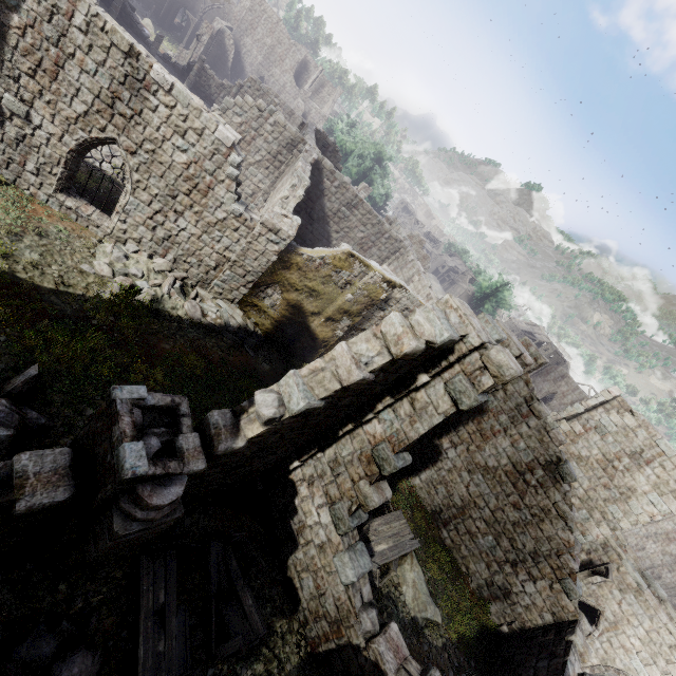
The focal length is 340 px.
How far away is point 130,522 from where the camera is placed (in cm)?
483

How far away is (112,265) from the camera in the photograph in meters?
12.4

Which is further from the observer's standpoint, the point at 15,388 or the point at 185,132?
the point at 185,132

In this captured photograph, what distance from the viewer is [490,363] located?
22.7ft

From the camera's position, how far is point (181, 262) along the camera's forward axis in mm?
14055

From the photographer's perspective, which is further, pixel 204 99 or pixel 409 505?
pixel 204 99

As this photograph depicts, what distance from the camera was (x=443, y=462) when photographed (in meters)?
16.2

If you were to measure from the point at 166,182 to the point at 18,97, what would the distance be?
4.44 meters

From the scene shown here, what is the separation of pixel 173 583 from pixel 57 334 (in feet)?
23.4

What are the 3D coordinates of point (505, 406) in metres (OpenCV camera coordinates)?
(7.40, 3.01, 14.95)

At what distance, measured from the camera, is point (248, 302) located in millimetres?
15367

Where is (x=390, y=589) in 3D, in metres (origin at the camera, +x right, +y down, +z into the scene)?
(1.81, 8.72, 11.70)

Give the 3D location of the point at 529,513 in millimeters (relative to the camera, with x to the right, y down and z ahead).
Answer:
(7910, 7256, 13945)

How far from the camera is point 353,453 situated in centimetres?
854

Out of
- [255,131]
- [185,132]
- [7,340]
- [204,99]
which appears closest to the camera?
[7,340]

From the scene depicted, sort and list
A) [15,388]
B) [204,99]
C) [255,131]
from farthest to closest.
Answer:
[204,99], [255,131], [15,388]

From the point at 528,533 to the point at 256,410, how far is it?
1392cm

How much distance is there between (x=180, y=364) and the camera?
11.8 meters

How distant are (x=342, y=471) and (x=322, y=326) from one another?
332 inches

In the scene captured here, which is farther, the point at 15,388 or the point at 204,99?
the point at 204,99

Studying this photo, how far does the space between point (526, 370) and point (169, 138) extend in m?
16.2

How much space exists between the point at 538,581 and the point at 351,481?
11102 mm

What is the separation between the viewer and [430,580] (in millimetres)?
13406
